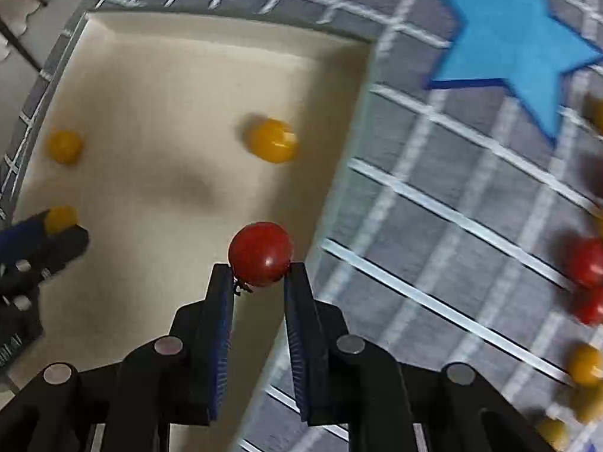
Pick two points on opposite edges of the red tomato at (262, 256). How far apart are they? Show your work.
Real span ≈ 2.0 cm
Opposite edges: (248, 225), (274, 282)
Apparent span = √((274 − 248)² + (282 − 225)²) = 63 px
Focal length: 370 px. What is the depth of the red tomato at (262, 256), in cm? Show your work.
Distance = focal length × real span ÷ apparent span = 370 × 2.0 ÷ 63 = 11.7 cm
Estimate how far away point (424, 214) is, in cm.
16.4
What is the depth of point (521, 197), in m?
0.147
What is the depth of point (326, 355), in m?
0.071
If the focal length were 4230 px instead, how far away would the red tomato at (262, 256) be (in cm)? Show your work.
Distance = focal length × real span ÷ apparent span = 4230 × 2.0 ÷ 63 = 134.3 cm
